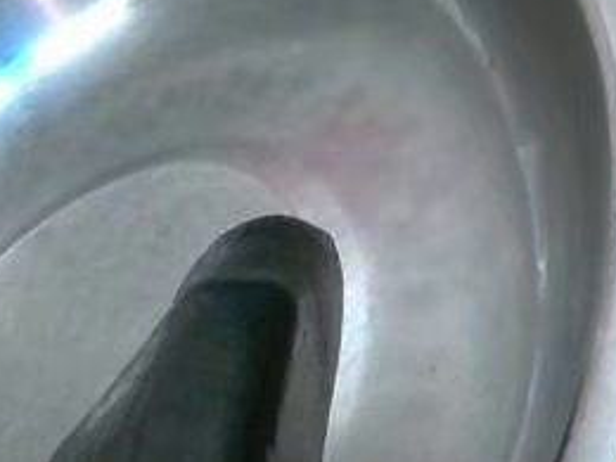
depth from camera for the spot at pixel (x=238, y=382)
2.8 inches
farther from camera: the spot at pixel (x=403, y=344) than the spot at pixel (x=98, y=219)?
no
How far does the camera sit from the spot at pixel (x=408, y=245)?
5.4 inches
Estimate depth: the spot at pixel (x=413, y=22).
5.9 inches
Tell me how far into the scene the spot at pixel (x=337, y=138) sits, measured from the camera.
6.2 inches
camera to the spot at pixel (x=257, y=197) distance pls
6.3 inches
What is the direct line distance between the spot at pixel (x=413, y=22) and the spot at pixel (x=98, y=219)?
2.6 inches
